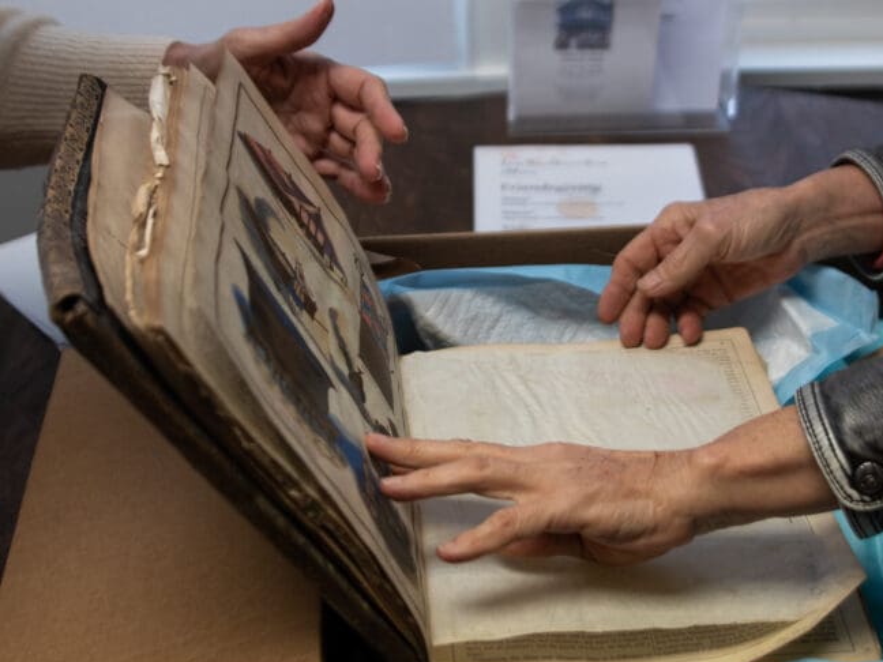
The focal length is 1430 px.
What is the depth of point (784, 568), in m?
0.85
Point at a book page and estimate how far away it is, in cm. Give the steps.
Location: (288, 331)
Edge pixels: (177, 86), (414, 638)
Apparent size = √((414 - 177)² + (638 - 86)²) = 601 px
Physical size ≈ 31.4 cm
Distance = focal length · physical size / apparent size = 1430 · 31.4 / 601 = 74.7 cm
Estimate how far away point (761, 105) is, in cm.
138.5
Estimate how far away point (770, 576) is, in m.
0.84
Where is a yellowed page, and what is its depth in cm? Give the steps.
Location: (598, 600)
Edge pixels: (406, 399), (807, 628)
Apparent size = √((807 - 406)² + (628 - 399)²) = 462 px
Physical size ≈ 27.3 cm
Distance = focal length · physical size / apparent size = 1430 · 27.3 / 462 = 84.5 cm
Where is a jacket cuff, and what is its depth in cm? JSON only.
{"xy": [875, 451], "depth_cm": 76.1}
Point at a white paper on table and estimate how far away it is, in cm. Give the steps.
Location: (579, 184)
Edge pixels: (473, 190), (699, 176)
Apparent size = √((699 - 473)² + (190 - 176)²) = 226 px
Physical size ≈ 20.4 cm
Distance = focal length · physical size / apparent size = 1430 · 20.4 / 226 = 129.1 cm
